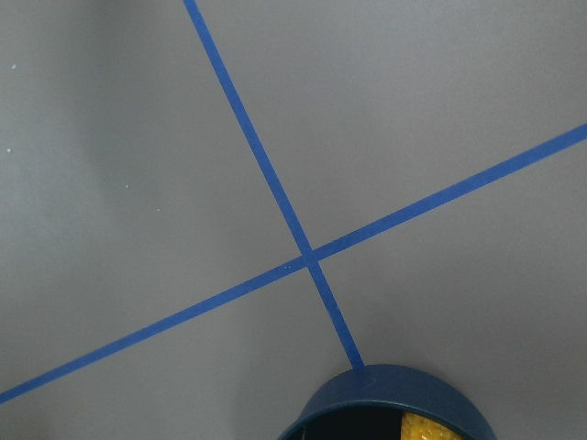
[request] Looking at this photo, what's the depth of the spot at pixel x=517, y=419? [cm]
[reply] Approximately 32.2 cm
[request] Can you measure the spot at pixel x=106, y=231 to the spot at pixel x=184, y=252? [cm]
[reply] Approximately 9.3 cm
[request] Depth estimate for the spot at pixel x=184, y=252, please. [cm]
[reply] Approximately 40.7 cm
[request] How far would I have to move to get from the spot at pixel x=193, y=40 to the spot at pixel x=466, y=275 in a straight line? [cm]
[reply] Approximately 32.2 cm
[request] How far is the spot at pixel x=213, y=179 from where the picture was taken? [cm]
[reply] Approximately 39.7 cm
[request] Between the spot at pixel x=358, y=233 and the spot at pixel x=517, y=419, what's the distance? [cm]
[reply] Approximately 18.7 cm
